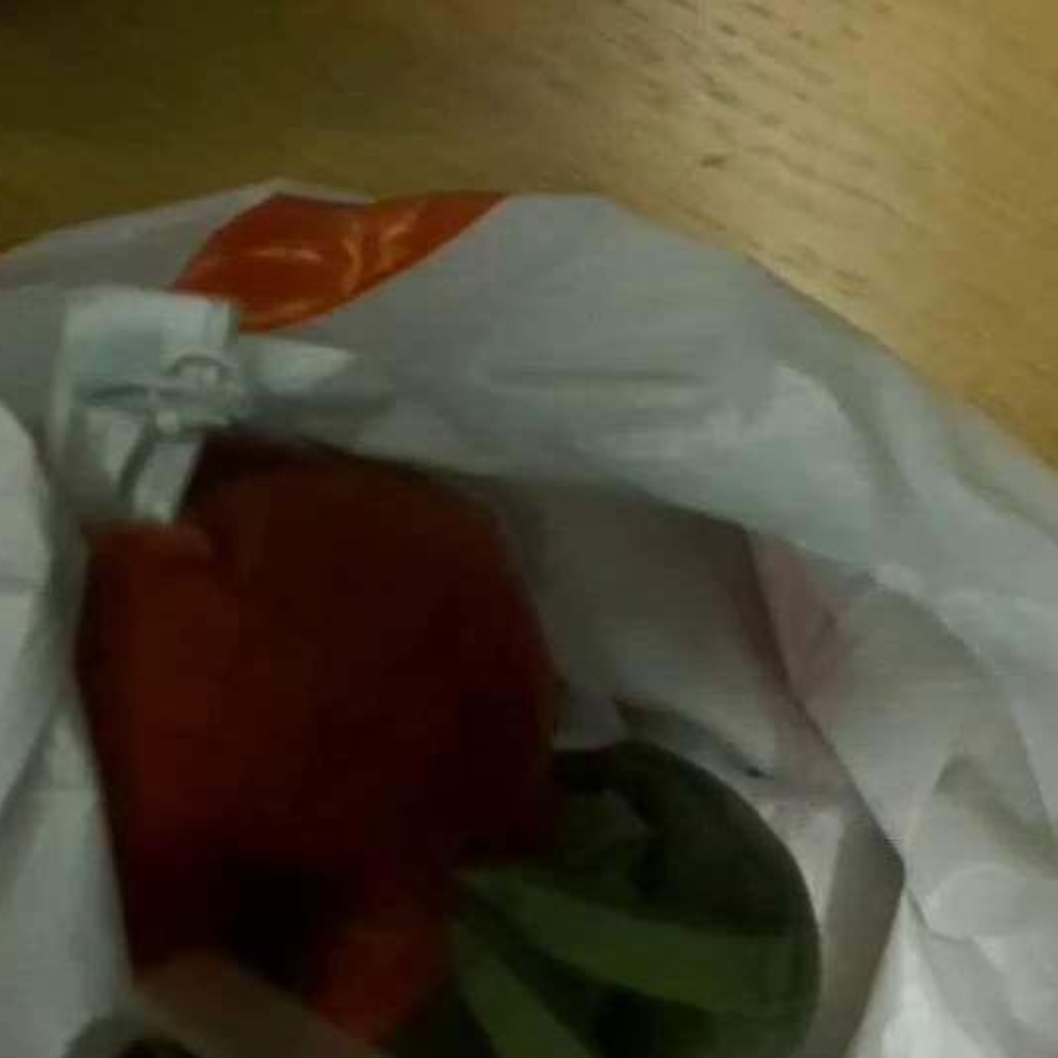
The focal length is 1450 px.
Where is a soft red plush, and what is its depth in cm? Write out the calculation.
Pixel: (318, 684)
Edge pixels: (86, 698), (541, 778)
Size in pixels = √((541 - 86)² + (778 - 698)²) = 462 px
Actual size ≈ 5.0 cm
Distance = focal length · actual size / size in pixels = 1450 · 5.0 / 462 = 15.7 cm
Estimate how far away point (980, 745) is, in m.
0.206
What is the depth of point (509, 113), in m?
0.205
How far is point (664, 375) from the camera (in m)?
0.166
